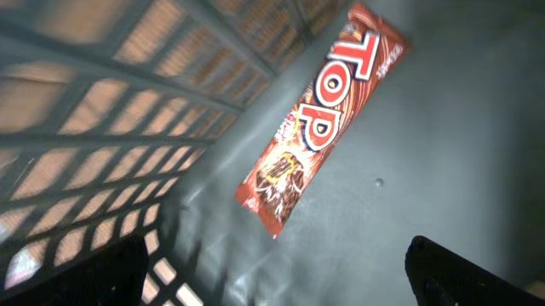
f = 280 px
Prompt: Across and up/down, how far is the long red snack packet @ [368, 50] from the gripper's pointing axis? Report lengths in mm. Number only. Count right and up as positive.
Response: [67, 52]

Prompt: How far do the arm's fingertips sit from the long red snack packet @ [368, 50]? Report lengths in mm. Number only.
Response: 160

